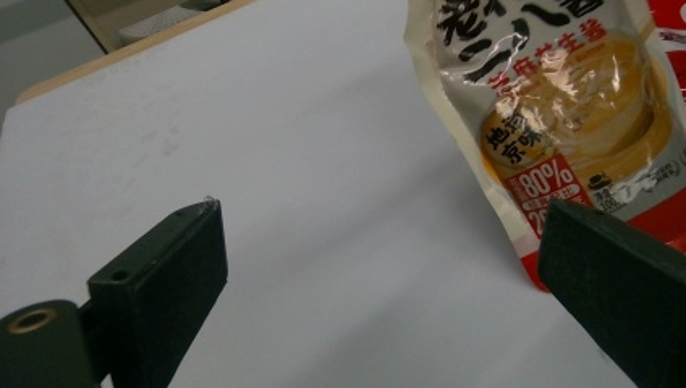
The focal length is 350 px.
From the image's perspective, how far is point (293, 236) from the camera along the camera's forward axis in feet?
0.621

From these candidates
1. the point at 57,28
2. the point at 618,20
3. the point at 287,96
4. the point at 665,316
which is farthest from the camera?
the point at 57,28

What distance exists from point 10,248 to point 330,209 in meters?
0.205

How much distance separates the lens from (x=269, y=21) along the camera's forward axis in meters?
0.357

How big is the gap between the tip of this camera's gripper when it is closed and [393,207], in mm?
78

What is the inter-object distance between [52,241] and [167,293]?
0.683 feet

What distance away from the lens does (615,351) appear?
0.237ft

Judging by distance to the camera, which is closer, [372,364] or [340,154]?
[372,364]

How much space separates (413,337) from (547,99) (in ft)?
0.360

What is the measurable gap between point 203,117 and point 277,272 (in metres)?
0.157

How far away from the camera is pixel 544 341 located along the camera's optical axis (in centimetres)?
13.8

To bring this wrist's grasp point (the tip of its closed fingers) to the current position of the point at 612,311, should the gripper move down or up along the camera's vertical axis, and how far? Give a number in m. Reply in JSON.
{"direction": "down", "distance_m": 0.017}

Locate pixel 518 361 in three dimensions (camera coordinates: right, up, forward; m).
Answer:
(0.068, -0.065, 0.135)

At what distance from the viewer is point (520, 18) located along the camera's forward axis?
0.134m

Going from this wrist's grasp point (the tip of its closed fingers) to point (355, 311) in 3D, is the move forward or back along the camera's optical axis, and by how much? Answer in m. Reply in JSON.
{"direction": "forward", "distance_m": 0.045}

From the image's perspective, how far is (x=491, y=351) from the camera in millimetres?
139

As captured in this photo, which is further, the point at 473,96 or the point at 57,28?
the point at 57,28

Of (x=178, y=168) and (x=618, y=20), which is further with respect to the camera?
(x=178, y=168)

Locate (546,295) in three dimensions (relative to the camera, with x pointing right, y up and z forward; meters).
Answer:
(0.086, -0.043, 0.149)

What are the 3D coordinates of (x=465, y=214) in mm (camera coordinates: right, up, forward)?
(62, -10, 180)

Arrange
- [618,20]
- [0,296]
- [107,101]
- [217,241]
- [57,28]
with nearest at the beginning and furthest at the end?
[217,241]
[618,20]
[0,296]
[107,101]
[57,28]

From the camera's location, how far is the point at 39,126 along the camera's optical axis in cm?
30.6

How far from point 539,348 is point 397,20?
0.931ft

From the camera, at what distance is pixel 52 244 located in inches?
8.48

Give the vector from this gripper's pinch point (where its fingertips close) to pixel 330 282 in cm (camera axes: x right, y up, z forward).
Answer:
(-1.6, -3.5, 5.6)

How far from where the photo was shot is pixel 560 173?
138 mm

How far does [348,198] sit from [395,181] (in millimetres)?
28
